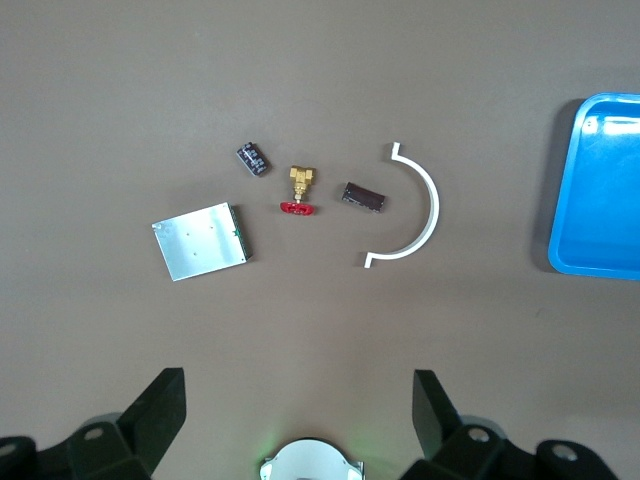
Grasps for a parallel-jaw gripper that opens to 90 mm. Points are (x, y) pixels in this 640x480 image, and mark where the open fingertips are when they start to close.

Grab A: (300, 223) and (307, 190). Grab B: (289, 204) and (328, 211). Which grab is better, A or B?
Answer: A

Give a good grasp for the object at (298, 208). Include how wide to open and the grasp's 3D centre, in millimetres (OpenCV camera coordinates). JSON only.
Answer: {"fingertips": [[297, 217], [299, 195]], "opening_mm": 36, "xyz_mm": [-39, -59, 615]}

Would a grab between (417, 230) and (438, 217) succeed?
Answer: No

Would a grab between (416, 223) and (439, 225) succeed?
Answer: Yes

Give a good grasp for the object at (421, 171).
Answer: [[421, 214], [441, 218]]

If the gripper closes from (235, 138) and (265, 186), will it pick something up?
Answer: Yes

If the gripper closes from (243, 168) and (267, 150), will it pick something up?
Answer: Yes

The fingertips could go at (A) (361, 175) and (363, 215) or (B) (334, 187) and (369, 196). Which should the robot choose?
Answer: A

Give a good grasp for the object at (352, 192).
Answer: [[358, 210], [368, 182]]

